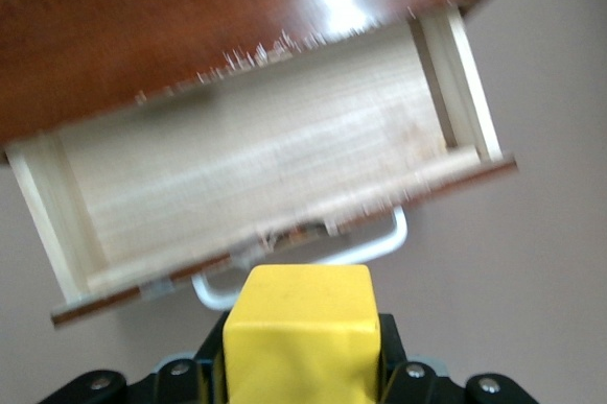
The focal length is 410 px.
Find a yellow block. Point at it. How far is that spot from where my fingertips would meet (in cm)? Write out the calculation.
Where the fingertips would meet: pixel (310, 335), depth ≈ 16.4 cm
Yellow block: pixel (303, 330), depth ≈ 12.7 cm
Forward = object depth - fingertip depth = 12.7 - 16.4 = -3.7 cm
Right of the fingertips ≈ 0.0 cm
Down from the fingertips ≈ -1.5 cm
Total distance = sqrt(forward^2 + right^2 + down^2) = sqrt((-3.7)^2 + 0.0^2 + (-1.5)^2) = 4.0 cm
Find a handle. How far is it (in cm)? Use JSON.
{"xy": [216, 301], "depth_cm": 29.7}
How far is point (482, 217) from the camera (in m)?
0.473
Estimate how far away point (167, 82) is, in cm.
23.5
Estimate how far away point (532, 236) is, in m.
0.479
